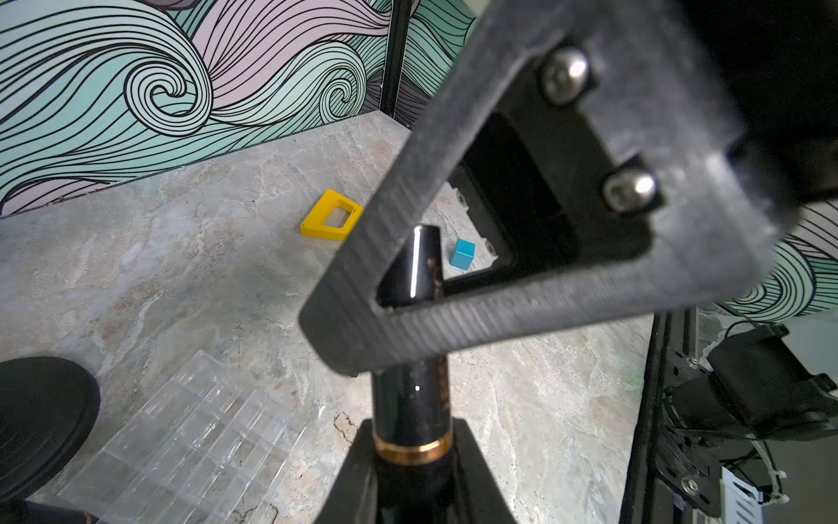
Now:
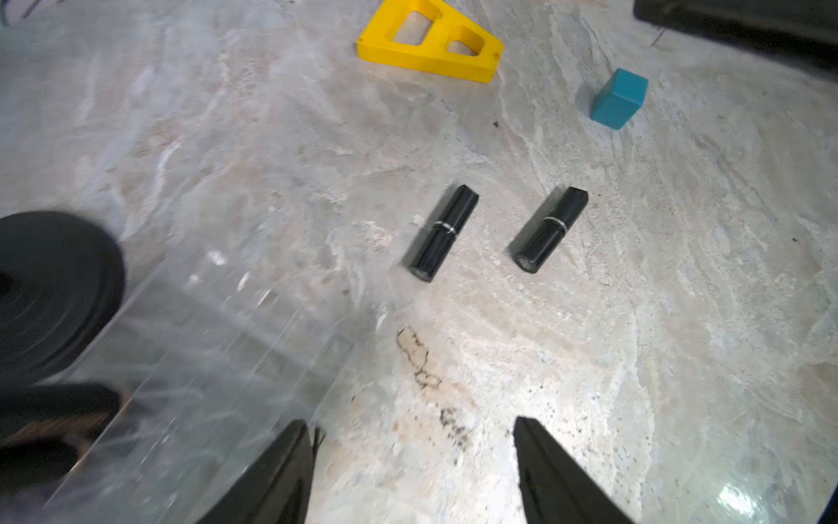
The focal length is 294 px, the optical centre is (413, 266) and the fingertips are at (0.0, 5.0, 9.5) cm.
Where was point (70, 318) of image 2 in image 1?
[48, 445]
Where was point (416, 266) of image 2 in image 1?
[346, 366]
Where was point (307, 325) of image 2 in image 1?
[264, 421]
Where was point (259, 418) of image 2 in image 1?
[220, 508]
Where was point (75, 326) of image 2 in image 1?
[52, 452]
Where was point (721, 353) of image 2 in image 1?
[546, 398]
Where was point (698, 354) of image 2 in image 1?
[533, 401]
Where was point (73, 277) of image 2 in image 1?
[56, 408]
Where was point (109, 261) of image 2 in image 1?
[91, 392]
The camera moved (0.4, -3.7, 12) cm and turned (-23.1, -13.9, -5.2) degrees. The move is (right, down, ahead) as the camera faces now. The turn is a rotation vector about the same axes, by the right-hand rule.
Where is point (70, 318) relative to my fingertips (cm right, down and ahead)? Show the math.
In image 1: (48, 445)
Lens distortion: small
Corrected for the turn = (48, 445) rotated by (23.1, 13.9, 5.2) degrees = (209, 269)
Disparity in x = 209 - 70 = 139 px
Pixels from centre = 209 - 413 = -204 px
Depth = (focal length · move right - pixels from centre · move ahead) / disparity = (294 · 0.4 - (-204) · 12) / 139 = (117.6 - (-2448)) / 139 = 2565.6 / 139 = 18.5 cm
Right of the camera ≈ -21.7 cm
Down from the camera ≈ 3.1 cm
Offset = (right, down, depth) - fingertips = (-21.7, 3.1, 18.5) - (0.0, 5.0, 9.5) = (-21.7, -1.9, 9.0) cm
Between the fingers? no
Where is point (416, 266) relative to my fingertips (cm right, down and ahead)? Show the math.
In image 1: (346, 366)
Lens distortion: small, but non-square pixels can throw off triangulation
Estimated depth ≈ 21.9 cm
Right of the camera = (x - centre x) · depth / focal length = (416 - 413) · 21.9 / 294 = 0.2 cm
Down from the camera = (y - centre y) · depth / focal length = (266 - 266) · 21.9 / 294 = 0.0 cm
Offset = (right, down, depth) - fingertips = (0.2, 0.0, 21.9) - (0.0, 5.0, 9.5) = (0.2, -5.0, 12.4) cm
Between the fingers? no
